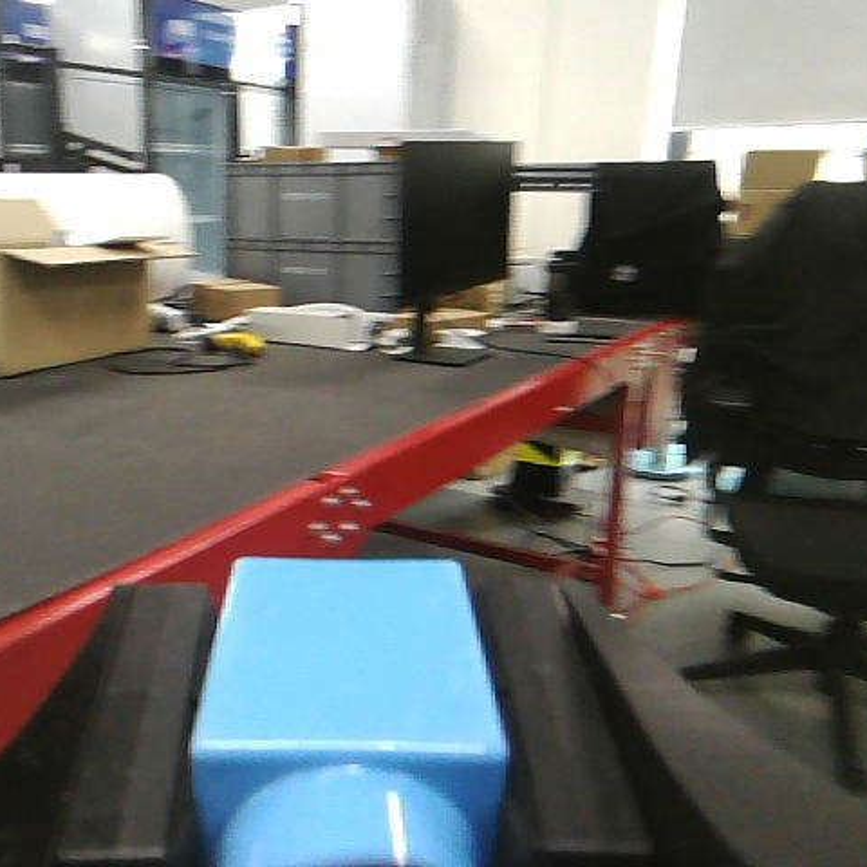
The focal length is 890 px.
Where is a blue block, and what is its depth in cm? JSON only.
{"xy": [351, 660], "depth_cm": 9.5}
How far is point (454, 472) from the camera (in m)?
1.400
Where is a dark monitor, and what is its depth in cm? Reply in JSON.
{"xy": [456, 226], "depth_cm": 176.2}
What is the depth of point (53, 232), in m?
2.010
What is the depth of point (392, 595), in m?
0.109
